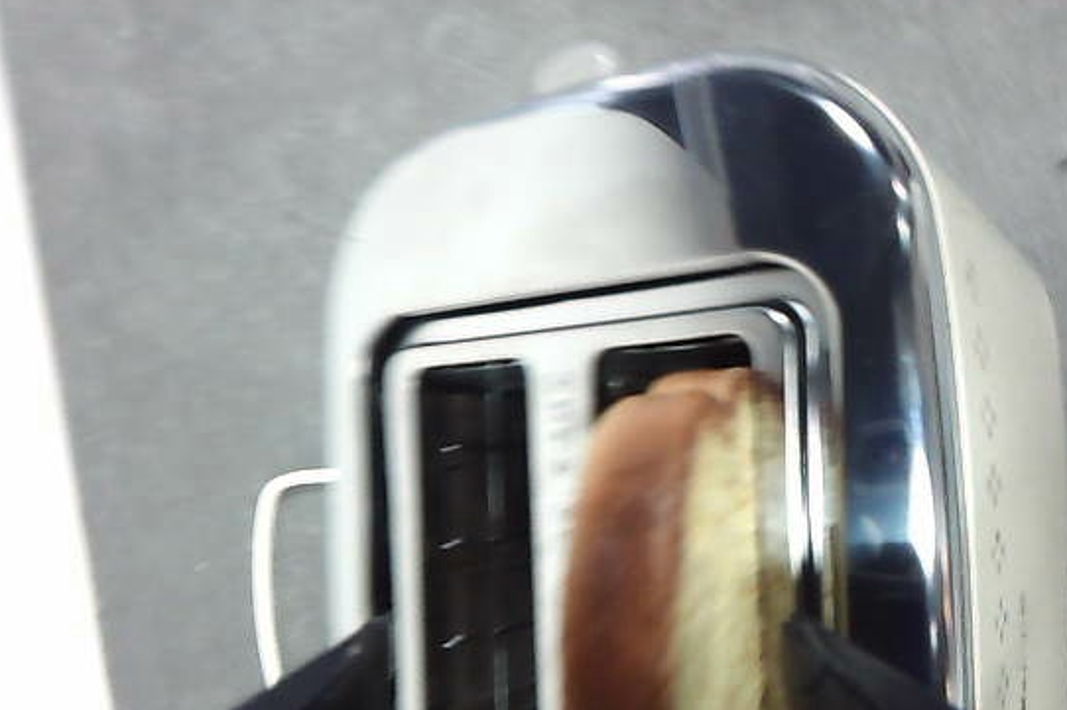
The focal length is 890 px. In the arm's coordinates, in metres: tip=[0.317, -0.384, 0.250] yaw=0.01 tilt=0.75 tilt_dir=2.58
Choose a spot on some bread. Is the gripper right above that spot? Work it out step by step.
Bread: pixel (682, 659)
Going straight down, the gripper lands at: (670, 625)
Gap right in the picture ≈ 0.001 m
Gap up in the picture ≈ -0.006 m
Picture right, in the arm's axes = (cos(yaw), sin(yaw)) = (cos(0.01), sin(0.01)) = (1.000, 0.010)
Picture up, in the arm's axes = (-sin(yaw), cos(yaw)) = (-0.010, 1.000)
Move = gap right × picture right + gap up × picture up = 0.001 × (1.000, 0.010) + (-0.006) × (-0.010, 1.000) = (0.001, -0.006) m
New position = tip + move = (0.317, -0.384) + (0.001, -0.006) = (0.318, -0.390) m
Distance to move = √(0.001² + (-0.006)²) = 0.006 m
Lined up (within 0.02 m)? 0.006 < 0.02, so yes
